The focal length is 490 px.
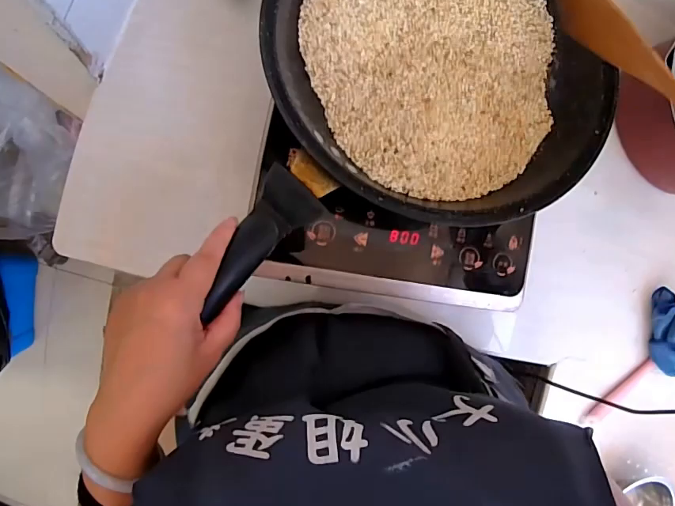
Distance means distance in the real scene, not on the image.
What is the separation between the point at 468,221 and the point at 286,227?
14.3cm

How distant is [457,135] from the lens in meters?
0.413

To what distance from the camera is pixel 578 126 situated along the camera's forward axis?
1.350 feet

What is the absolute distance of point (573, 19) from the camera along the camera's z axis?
383mm

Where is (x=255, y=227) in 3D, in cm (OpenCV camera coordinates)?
(-5.7, -1.8, 33.6)

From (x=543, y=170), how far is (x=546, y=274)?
20.2cm

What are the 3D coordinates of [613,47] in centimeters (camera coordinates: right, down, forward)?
(23.0, -18.3, 34.5)

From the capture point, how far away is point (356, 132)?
41.9cm

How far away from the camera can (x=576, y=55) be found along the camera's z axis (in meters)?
0.426

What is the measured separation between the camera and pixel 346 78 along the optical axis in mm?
426

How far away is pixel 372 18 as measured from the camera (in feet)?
1.379

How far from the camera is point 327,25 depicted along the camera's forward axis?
0.405 meters

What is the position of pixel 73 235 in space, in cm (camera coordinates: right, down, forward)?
(-28.6, -2.1, 46.9)

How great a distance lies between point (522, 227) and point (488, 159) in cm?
10.4

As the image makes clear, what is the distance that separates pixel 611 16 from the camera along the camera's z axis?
1.063 feet
